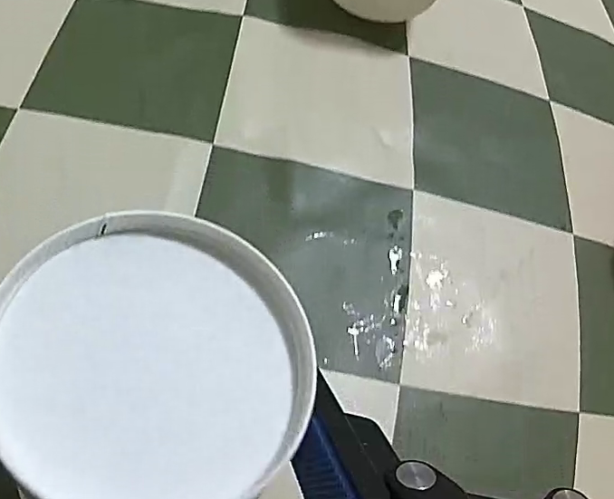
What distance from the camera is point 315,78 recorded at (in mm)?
240

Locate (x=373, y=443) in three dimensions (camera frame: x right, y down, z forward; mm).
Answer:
(13, 33, 94)

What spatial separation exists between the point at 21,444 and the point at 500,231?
0.660 feet

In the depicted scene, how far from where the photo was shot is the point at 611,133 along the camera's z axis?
0.275 meters

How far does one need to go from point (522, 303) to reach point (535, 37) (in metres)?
0.170

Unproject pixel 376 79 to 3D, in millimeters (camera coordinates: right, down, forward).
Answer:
(35, -76, 248)

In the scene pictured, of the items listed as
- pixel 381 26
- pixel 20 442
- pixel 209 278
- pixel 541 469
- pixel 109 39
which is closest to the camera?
pixel 20 442

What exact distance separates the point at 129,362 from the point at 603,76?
12.81 inches

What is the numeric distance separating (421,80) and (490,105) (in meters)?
0.037

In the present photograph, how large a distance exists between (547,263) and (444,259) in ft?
0.173

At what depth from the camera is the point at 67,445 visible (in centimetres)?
7.5

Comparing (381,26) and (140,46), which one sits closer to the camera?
(140,46)

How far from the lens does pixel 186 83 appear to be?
224 millimetres

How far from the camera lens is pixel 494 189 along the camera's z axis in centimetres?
23.6

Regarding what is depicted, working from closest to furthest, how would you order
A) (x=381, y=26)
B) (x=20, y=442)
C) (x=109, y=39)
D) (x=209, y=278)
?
(x=20, y=442)
(x=209, y=278)
(x=109, y=39)
(x=381, y=26)

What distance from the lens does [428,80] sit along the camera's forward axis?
256mm

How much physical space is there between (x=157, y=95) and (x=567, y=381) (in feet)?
0.674

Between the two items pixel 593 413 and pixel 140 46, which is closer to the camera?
pixel 593 413

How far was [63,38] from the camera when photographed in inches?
8.77

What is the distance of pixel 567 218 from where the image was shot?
240 millimetres

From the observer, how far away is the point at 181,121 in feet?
0.706

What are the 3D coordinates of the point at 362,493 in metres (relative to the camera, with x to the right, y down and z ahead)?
(0.010, 0.037, 0.080)
